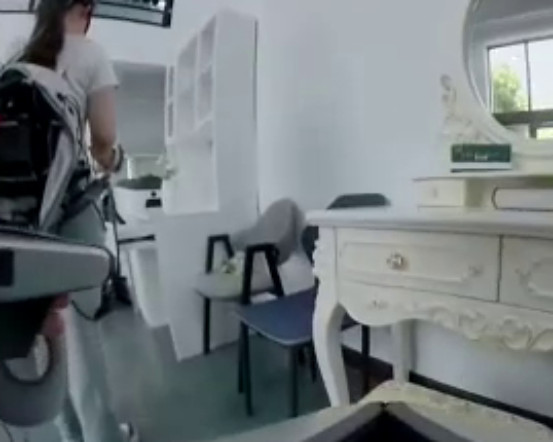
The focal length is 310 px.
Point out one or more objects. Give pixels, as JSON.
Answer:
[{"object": "stool", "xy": [447, 412]}]

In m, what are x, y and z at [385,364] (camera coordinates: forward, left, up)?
(1.056, -0.387, -0.553)

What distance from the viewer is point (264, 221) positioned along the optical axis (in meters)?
1.49

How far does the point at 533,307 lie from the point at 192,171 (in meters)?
1.92

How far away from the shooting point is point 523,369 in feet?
2.10

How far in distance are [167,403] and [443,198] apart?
1.36 metres

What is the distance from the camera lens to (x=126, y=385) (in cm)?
145.8

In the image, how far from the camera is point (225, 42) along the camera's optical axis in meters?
1.54

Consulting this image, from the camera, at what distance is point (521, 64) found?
575 millimetres

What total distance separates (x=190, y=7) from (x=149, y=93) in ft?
2.74

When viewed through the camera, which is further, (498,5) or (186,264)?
(186,264)

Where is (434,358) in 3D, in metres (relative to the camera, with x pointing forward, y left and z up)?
(0.909, -0.521, -0.484)

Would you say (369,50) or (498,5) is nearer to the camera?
(498,5)

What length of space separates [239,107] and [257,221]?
570 millimetres

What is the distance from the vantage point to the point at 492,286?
0.38 meters

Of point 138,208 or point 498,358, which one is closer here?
point 498,358

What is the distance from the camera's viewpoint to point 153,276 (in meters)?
2.11

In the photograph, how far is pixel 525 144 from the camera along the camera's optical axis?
557mm
